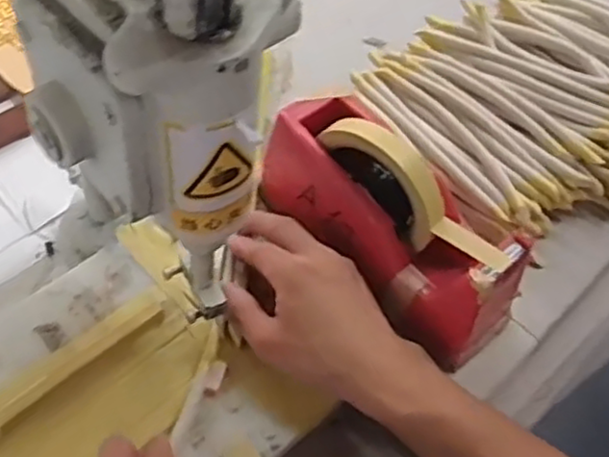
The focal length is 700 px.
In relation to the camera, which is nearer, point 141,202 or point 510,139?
point 141,202

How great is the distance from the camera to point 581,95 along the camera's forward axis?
0.590 meters

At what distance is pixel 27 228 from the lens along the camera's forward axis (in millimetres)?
604

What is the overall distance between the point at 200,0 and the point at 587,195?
414 mm

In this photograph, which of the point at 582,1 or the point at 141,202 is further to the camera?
the point at 582,1

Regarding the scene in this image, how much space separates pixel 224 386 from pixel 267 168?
16.7 cm

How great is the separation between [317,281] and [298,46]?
52.0 cm

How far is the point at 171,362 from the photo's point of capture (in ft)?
1.618

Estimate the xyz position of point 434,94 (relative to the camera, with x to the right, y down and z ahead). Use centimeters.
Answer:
(10.8, -11.5, 60.6)

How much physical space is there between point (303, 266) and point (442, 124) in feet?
0.657

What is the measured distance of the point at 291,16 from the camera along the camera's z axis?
0.398 m

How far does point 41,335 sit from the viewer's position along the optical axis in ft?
1.596

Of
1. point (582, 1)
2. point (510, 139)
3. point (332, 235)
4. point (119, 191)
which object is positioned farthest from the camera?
point (582, 1)

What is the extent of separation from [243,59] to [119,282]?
10.91 inches

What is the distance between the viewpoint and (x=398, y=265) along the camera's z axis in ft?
1.606

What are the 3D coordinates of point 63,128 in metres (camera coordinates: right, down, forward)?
(-0.116, -0.048, 0.324)

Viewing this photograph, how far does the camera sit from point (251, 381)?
49.4 centimetres

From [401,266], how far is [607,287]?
0.780 feet

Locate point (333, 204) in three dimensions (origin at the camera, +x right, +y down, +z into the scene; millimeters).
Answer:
(18, -18, 498)

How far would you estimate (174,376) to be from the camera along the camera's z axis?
0.490m

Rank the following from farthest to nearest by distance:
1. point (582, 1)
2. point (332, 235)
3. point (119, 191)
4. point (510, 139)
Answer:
point (582, 1), point (510, 139), point (332, 235), point (119, 191)

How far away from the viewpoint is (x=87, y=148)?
13.04 inches
